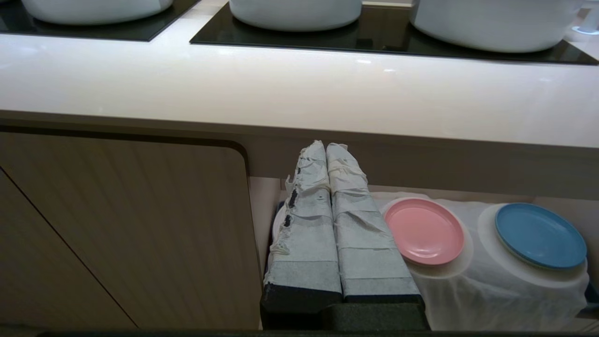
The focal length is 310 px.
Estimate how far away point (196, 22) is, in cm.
72.1
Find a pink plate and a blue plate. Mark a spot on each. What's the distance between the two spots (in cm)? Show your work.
Pink plate: pixel (425, 227), depth ≈ 81.4 cm
Blue plate: pixel (537, 234), depth ≈ 80.3 cm
Gap in the image plane ≈ 29.3 cm
Depth gap = 81.4 - 80.3 = 1.1 cm
Total distance = √(gap in the image plane² + depth gap²) = √(29.3² + 1.1²) = 29.3 cm
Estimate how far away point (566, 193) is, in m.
0.470
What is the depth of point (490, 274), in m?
0.740
